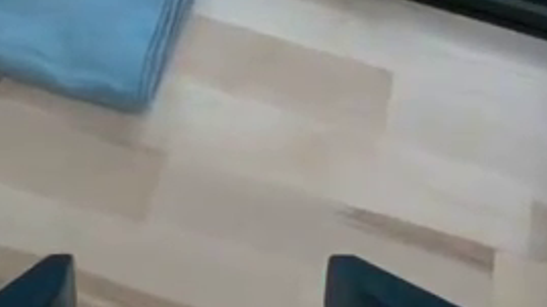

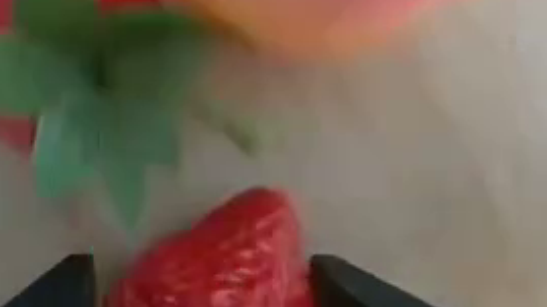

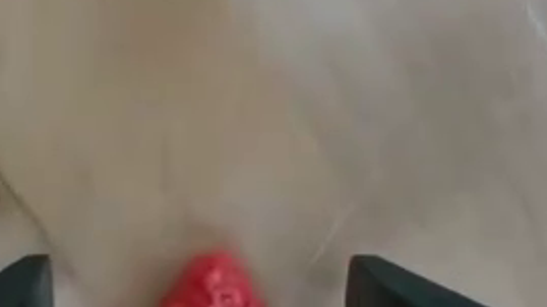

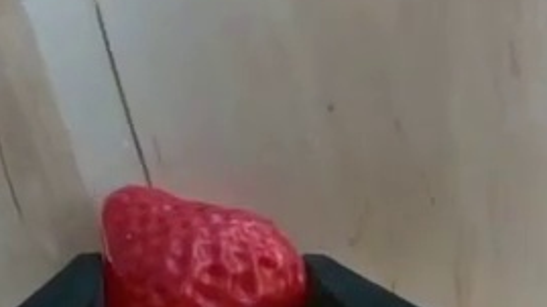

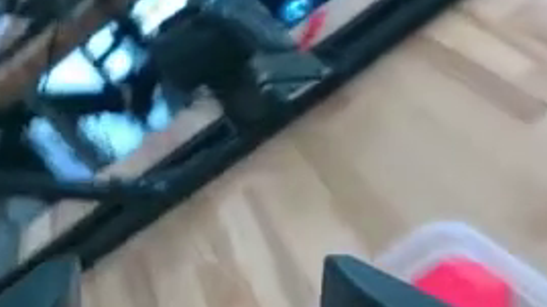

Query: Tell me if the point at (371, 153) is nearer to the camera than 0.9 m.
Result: Yep.
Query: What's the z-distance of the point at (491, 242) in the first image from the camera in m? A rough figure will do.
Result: Somewhere near 0.38 m.
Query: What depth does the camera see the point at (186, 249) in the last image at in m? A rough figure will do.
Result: It's roughly 0.63 m from the lens.
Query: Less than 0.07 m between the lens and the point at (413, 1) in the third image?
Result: Nope.
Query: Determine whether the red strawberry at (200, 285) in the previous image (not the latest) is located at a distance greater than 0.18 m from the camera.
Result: Nope.
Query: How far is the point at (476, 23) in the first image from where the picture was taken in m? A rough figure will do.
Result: Somewhere near 0.44 m.
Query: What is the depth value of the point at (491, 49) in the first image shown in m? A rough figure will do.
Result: That's 0.43 m.
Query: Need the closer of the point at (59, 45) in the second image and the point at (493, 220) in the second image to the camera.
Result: Should be the point at (59, 45) in the second image.
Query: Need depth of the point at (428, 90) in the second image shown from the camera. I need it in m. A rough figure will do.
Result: I'd estimate 0.12 m.
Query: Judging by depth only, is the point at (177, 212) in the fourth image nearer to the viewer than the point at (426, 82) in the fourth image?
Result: Yep.
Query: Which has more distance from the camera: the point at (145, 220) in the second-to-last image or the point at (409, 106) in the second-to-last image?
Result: The point at (409, 106) in the second-to-last image lies farther out.
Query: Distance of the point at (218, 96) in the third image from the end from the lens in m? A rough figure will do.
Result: It's about 0.10 m away.
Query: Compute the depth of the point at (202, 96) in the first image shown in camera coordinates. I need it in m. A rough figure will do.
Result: Somewhere near 0.37 m.
